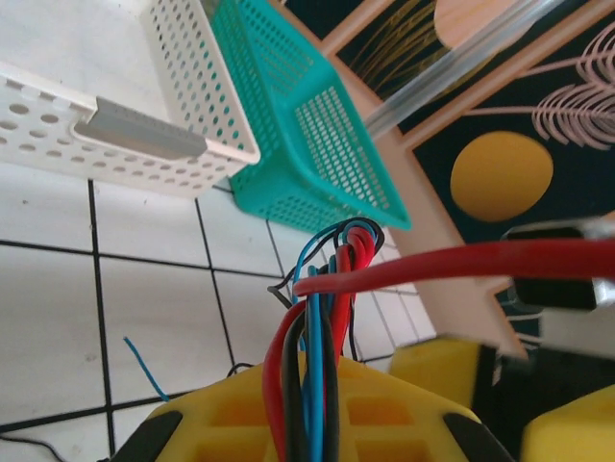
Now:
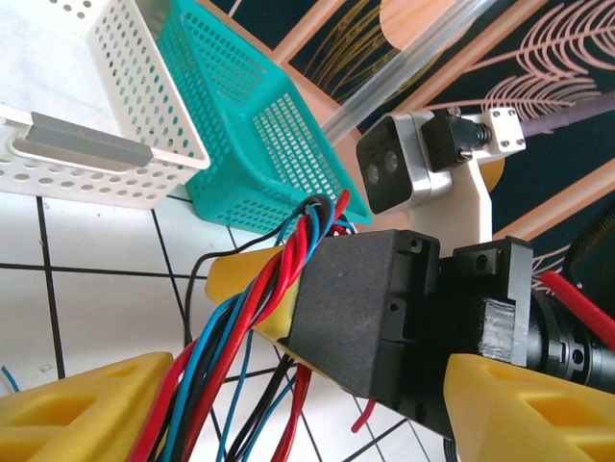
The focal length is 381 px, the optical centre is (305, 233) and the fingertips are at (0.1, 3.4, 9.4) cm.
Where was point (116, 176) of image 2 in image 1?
[167, 165]
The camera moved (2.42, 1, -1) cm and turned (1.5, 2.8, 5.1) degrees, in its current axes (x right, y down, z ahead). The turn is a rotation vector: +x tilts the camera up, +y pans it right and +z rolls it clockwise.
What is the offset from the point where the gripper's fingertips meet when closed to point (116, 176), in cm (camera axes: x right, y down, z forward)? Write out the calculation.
Match in image 1: (167, 165)
Lens distortion: small
Corrected for the turn = (167, 165) rotated by (-1.5, -2.8, -5.1) degrees = (141, 188)
Parallax in x = 141 - 116 = 25 px
Pixels from centre = 141 - 305 = -164 px
Depth = (focal length × move right - pixels from centre × move ahead) / parallax = (381 × 2.42 - (-164) × (-1)) / 25 = (922.02 - 164) / 25 = 758.02 / 25 = 30.3 cm
Right of the camera = (x - centre x) × depth / focal length = (116 - 305) × 30.3 / 381 = -15.0 cm
Down from the camera = (y - centre y) × depth / focal length = (176 - 233) × 30.3 / 381 = -4.5 cm
From the fingertips = (right, down, depth) - fingertips = (-15.0, -4.5, 30.3) - (0.1, 3.4, 9.4) = (-15.1, -7.9, 20.9) cm
Is that point where the fingertips would close? no
